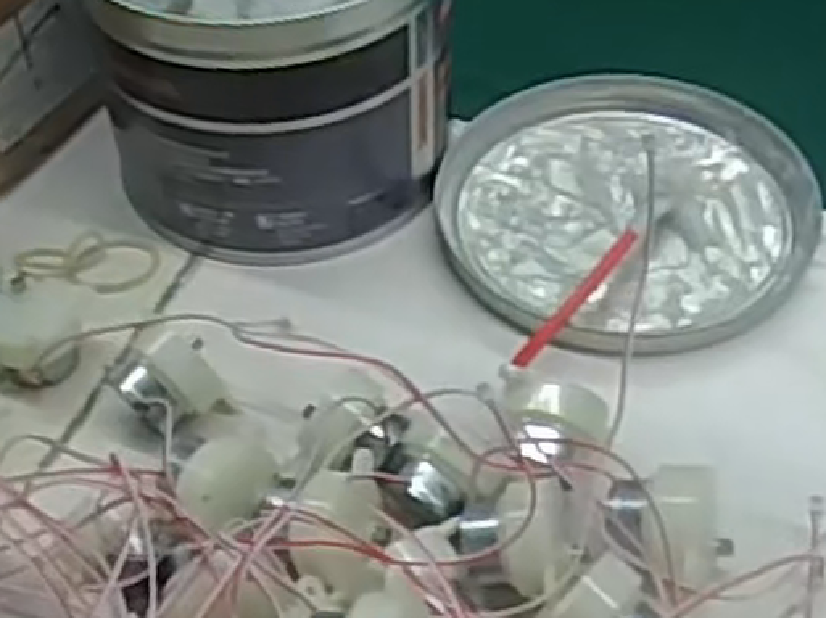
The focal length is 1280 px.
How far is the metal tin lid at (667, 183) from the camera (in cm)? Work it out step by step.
Edge pixels: (435, 215), (821, 215)
Actual size ~ 13.9 cm
Size in pixels = 821 - 435 = 386 px
Distance = focal length * actual size / size in pixels = 1280 * 13.9 / 386 = 46.1 cm
